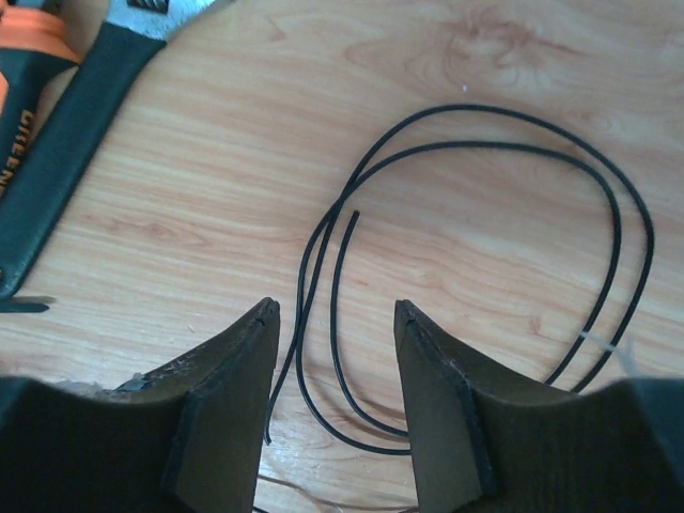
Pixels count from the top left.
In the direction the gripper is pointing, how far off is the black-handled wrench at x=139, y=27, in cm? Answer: Around 8.5 centimeters to go.
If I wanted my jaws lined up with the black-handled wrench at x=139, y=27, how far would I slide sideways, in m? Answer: 0.069 meters left or so.
